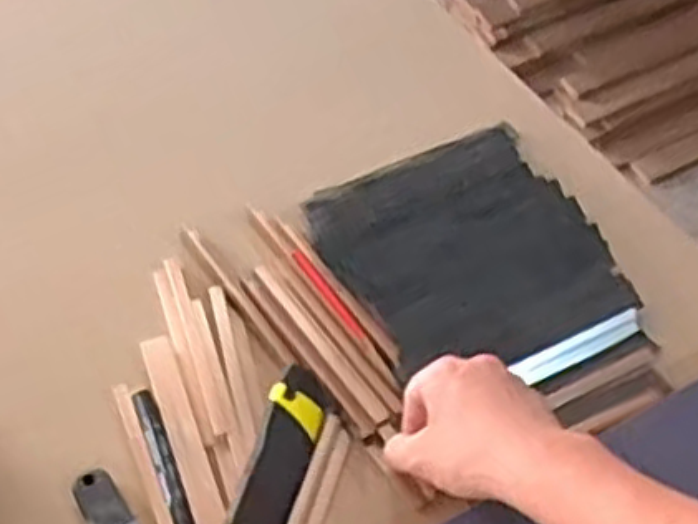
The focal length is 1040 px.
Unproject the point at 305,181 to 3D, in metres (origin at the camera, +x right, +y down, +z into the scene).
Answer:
(-0.035, -0.065, 0.842)

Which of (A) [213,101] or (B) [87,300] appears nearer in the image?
(B) [87,300]

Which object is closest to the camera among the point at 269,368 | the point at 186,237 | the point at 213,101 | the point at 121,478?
the point at 121,478

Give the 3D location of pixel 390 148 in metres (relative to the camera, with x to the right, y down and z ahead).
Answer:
(0.034, -0.094, 0.860)

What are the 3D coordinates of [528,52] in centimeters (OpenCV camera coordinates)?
(37.5, -43.9, 219.2)

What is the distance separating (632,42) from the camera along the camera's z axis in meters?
2.182

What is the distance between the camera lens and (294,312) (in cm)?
74.4

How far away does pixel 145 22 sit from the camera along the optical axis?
0.957 meters

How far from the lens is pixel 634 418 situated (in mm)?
728

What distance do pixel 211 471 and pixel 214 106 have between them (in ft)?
1.170

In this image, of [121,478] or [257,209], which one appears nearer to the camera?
[121,478]

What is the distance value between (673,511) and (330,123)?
1.543ft

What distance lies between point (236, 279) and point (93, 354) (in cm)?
11.8

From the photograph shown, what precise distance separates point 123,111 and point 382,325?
32.9cm

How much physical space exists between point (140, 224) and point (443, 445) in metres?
0.349

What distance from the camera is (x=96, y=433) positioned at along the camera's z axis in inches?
26.91

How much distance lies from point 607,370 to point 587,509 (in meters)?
0.247

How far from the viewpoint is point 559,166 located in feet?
2.762

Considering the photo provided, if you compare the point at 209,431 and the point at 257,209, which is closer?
the point at 209,431

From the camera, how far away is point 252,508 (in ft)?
2.102

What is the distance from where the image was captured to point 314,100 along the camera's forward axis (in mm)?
877

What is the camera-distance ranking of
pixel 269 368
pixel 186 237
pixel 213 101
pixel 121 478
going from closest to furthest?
pixel 121 478
pixel 269 368
pixel 186 237
pixel 213 101

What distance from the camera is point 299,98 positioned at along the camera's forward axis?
881 millimetres
